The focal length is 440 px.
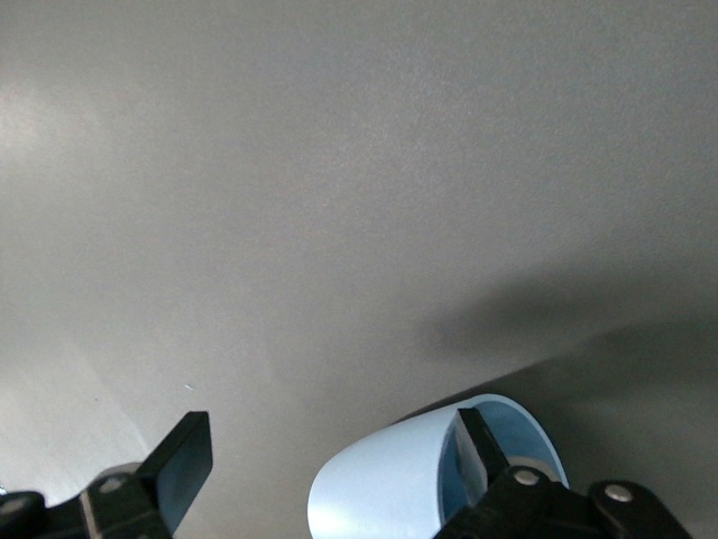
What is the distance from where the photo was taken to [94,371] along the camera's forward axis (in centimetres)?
42.5

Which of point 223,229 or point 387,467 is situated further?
point 223,229

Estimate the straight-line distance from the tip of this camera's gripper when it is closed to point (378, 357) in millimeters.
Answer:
64

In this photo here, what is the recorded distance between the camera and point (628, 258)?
0.479ft

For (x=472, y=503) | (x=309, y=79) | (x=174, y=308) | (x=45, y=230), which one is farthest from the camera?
(x=45, y=230)

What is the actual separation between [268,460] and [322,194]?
210mm

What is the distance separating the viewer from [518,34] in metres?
0.140

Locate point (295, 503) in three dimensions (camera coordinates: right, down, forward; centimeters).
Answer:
(-4.9, 16.7, 31.4)

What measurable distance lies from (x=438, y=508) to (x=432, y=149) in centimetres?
12.7

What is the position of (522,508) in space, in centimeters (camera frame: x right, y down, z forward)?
(3.5, 5.1, 9.5)

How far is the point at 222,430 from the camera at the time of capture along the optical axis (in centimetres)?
33.3

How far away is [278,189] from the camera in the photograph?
0.218 metres

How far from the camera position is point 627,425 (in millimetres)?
166

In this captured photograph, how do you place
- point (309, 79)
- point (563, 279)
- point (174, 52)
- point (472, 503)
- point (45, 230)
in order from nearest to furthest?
point (472, 503) → point (563, 279) → point (309, 79) → point (174, 52) → point (45, 230)

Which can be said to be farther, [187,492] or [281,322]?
[281,322]

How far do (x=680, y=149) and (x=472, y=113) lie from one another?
0.065 m

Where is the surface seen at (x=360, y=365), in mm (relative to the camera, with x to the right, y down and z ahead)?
(-1, 48, 231)

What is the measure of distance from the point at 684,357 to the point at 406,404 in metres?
0.122

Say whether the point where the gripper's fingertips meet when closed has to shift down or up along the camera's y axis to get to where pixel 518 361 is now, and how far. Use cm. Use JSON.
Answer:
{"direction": "up", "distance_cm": 2.6}

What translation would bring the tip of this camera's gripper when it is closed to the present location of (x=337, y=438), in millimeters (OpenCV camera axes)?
(-5, 37, 99)

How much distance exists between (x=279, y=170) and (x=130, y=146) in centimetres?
12.2

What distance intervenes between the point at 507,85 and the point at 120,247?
28.7 cm

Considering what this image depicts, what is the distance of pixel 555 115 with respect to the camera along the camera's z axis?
0.468ft

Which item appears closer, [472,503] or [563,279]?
[472,503]

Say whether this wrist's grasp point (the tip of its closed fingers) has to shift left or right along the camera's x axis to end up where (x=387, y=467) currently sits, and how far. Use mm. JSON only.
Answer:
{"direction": "right", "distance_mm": 20}

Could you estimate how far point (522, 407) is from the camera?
18.7 cm

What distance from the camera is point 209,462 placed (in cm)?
15.2
